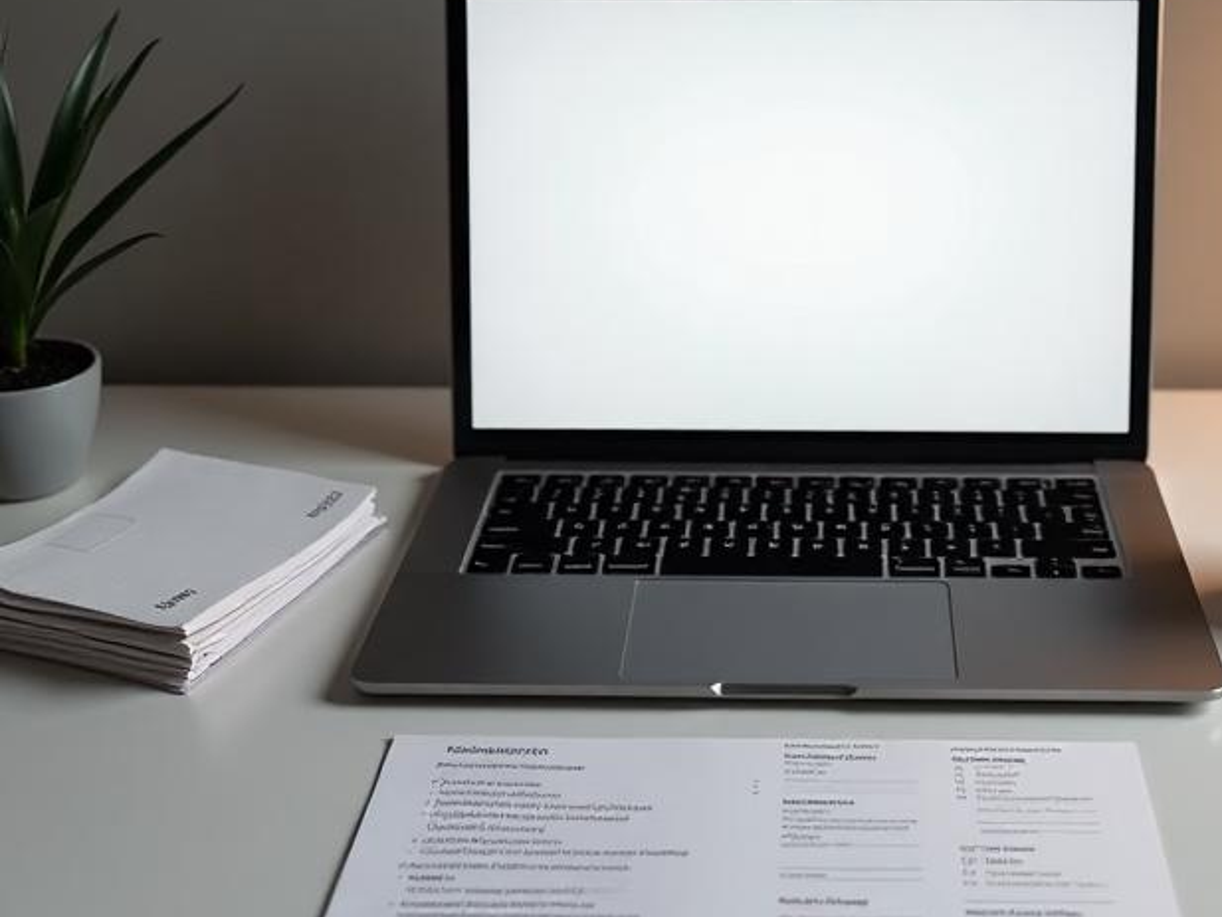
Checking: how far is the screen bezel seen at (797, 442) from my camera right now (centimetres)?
~116.5 centimeters
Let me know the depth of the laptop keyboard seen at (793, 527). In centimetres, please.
~111.3 centimeters
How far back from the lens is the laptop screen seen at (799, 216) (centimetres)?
~115.6 centimeters
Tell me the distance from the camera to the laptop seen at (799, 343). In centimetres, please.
~116.3 centimeters
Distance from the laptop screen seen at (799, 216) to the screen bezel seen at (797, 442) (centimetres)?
~10.0 centimeters
